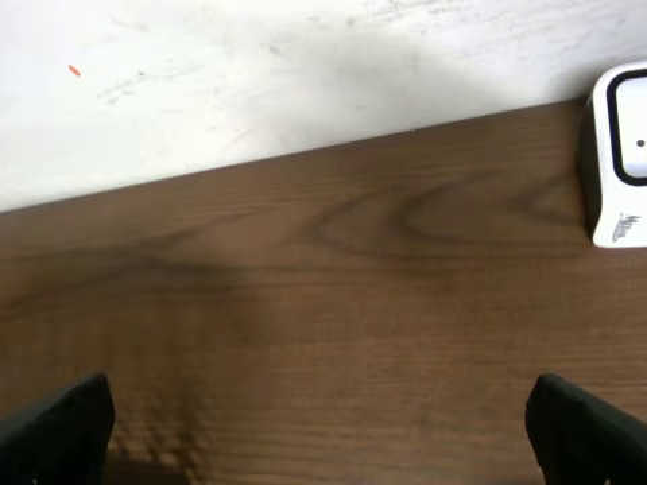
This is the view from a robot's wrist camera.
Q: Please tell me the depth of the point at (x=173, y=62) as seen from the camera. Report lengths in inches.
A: 14.8 inches.
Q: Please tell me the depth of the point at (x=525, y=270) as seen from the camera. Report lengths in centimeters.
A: 37.1 centimeters.
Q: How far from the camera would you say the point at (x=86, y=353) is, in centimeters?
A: 45.9 centimeters.
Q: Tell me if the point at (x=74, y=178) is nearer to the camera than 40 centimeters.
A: Nope.
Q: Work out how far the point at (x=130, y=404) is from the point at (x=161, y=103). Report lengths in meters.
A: 0.295 meters.
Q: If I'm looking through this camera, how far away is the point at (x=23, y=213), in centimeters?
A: 57.6 centimeters.
